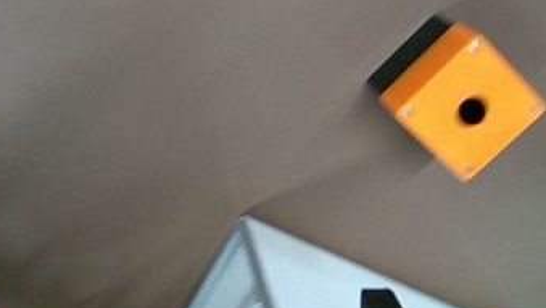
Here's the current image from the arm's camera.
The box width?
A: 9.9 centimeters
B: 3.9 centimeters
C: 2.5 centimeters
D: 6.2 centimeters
A
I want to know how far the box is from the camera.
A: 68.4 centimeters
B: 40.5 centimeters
B
